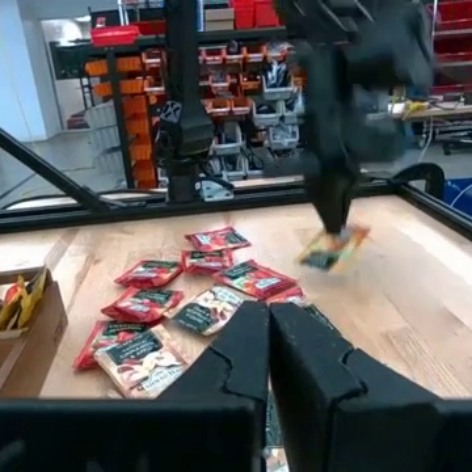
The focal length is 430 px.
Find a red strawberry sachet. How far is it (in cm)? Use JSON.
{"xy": [142, 306], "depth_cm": 43.0}
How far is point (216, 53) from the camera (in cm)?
216.5
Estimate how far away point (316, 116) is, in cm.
44.8
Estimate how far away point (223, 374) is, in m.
0.07
